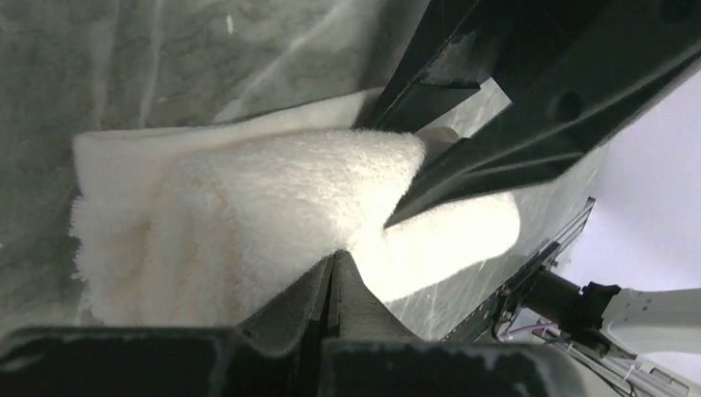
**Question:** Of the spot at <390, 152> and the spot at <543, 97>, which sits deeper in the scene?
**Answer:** the spot at <390, 152>

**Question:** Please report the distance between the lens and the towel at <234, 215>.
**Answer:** 0.118 m

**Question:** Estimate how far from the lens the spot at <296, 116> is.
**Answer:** 0.155 m

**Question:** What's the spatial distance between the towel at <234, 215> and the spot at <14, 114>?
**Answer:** 0.056 m

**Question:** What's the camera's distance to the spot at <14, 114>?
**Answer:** 0.096 m

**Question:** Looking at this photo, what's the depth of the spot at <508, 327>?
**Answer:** 0.600 m

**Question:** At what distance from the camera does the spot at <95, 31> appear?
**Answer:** 0.101 m

